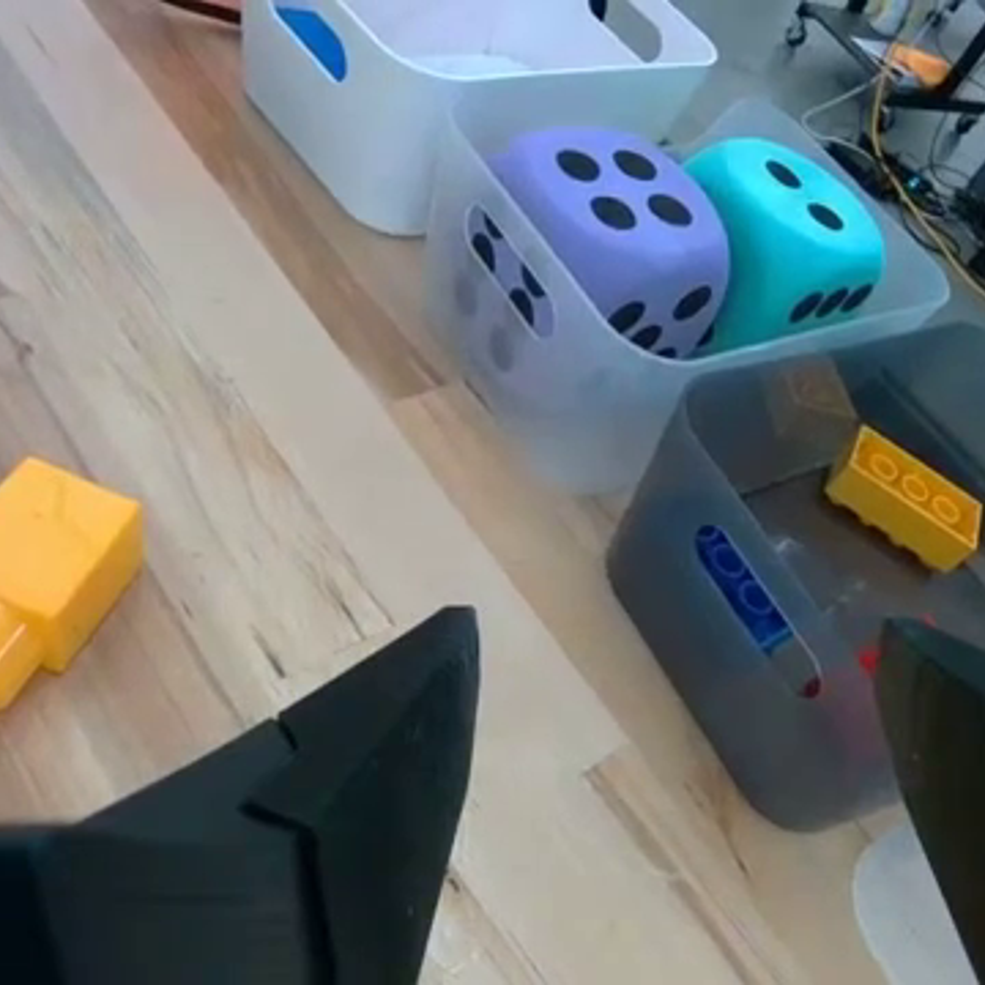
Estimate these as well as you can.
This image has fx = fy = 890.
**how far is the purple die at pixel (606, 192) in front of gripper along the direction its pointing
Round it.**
Ignoring sideways offset, the purple die at pixel (606, 192) is ahead of the fingertips along the tool axis by 23 centimetres.

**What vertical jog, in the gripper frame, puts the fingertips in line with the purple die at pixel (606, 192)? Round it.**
The gripper's vertical error to the purple die at pixel (606, 192), expressed in its own frame, is 5 centimetres up.

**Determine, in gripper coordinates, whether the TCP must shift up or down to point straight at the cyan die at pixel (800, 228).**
To aim directly at the cyan die at pixel (800, 228), the end effector must shift, in its own frame, up.

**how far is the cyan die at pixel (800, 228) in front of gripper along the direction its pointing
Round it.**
Ignoring sideways offset, the cyan die at pixel (800, 228) is ahead of the fingertips along the tool axis by 27 centimetres.

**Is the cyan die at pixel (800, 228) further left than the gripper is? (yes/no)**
No

